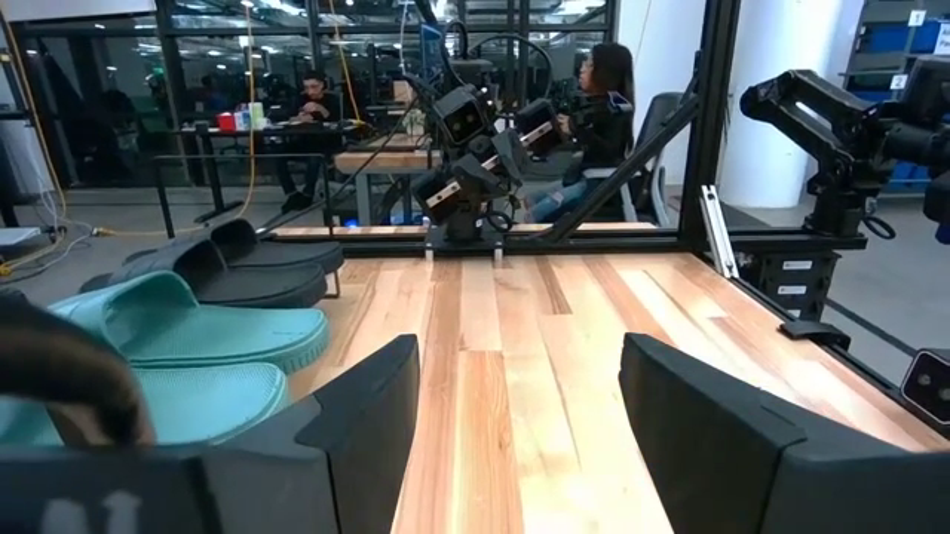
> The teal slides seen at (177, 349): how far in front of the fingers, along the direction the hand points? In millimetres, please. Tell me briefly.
Around 217 millimetres forward.
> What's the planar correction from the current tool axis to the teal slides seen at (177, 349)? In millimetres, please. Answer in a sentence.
The gripper should go 235 millimetres left and 119 millimetres down.
